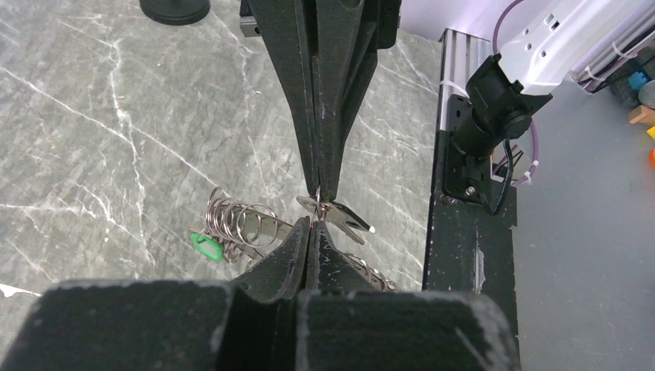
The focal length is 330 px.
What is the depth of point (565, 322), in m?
0.41
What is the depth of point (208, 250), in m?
0.37
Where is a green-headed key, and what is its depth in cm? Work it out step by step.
Location: (201, 245)
Endpoints: (191, 233), (223, 259)
Size in the image = √((223 - 191)² + (259 - 233)²) = 41 px
Physical size ≈ 4.8 cm
Depth = focal length × physical size / size in the image = 330 × 4.8 / 41 = 38.6 cm
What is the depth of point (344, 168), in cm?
46.3
